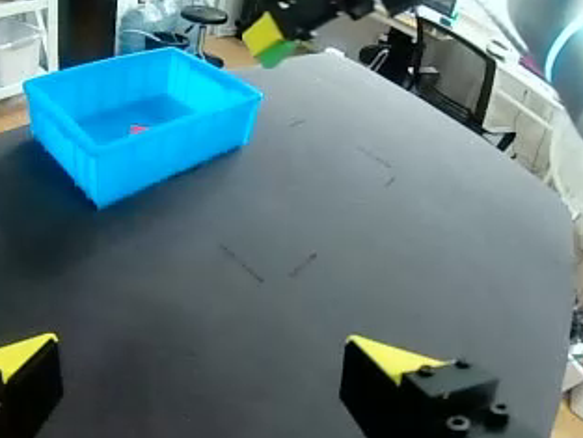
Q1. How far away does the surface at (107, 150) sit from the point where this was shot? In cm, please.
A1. 29.5

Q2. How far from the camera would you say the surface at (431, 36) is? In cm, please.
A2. 170.4

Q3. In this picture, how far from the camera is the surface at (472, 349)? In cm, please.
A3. 34.6

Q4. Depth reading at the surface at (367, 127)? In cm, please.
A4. 63.1

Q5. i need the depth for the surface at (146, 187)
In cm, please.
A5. 37.3

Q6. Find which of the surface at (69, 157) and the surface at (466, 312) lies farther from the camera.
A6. surface at (466, 312)

